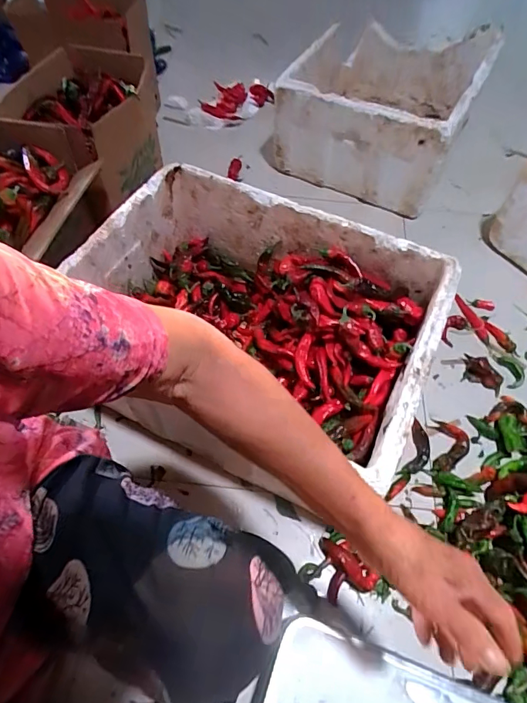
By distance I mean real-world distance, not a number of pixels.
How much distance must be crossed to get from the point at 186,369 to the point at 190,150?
123.6 centimetres

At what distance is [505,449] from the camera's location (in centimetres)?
79.1

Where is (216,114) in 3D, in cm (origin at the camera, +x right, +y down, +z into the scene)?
(-14.5, -72.7, 133.3)

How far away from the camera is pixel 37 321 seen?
0.828 ft

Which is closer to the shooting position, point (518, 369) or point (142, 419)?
point (142, 419)

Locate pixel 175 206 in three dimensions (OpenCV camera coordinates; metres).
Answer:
(-0.185, -0.305, 0.917)

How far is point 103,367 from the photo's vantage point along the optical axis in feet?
0.952

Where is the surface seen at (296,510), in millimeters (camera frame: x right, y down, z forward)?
(56, 267, 727)

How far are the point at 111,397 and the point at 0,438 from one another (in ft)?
0.245

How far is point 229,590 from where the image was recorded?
28.5 cm

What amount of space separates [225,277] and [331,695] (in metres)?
0.705

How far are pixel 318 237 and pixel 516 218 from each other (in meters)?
0.541

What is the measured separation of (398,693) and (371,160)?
105.0 centimetres

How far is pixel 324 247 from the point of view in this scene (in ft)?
2.606

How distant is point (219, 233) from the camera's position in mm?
927

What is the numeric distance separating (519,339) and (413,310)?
35.6 cm

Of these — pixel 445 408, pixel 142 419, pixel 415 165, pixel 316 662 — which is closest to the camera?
pixel 316 662

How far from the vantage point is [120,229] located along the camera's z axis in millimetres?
775

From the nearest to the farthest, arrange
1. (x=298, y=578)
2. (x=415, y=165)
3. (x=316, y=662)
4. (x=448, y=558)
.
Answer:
1. (x=448, y=558)
2. (x=316, y=662)
3. (x=298, y=578)
4. (x=415, y=165)

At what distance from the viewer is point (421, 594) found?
1.065ft

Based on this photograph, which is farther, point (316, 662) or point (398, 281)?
point (398, 281)

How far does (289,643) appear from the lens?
1.854 ft

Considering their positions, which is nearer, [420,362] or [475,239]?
[420,362]
